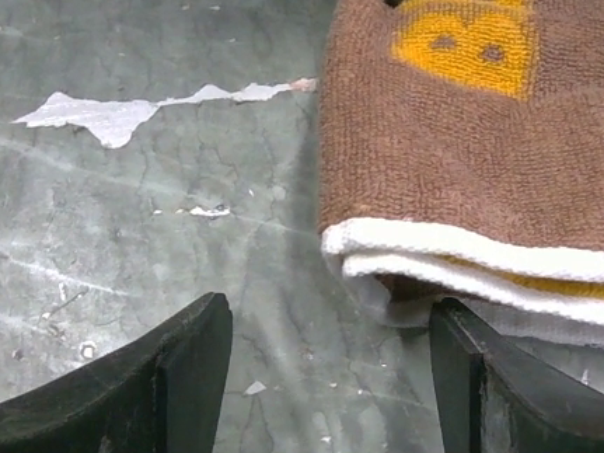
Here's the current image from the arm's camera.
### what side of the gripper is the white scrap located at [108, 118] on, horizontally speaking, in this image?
left

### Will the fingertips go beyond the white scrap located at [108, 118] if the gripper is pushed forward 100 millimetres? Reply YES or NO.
YES

